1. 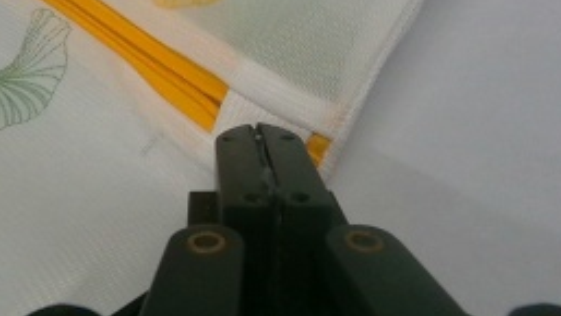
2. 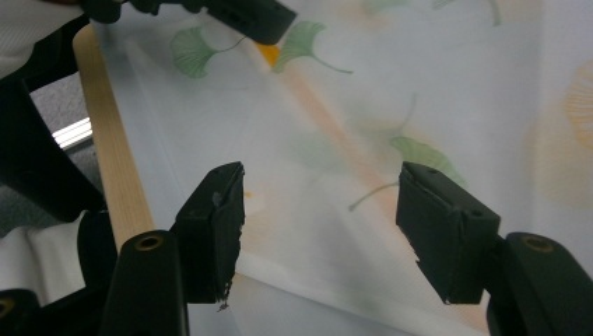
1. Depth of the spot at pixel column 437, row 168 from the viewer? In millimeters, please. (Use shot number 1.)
108 millimetres.
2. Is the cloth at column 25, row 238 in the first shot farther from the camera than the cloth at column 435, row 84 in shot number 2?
No.
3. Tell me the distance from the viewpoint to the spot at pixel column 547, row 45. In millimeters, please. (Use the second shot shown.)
199 millimetres.
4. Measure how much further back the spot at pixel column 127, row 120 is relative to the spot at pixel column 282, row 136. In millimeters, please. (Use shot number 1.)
31 millimetres.
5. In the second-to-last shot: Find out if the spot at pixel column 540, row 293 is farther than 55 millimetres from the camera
Yes.
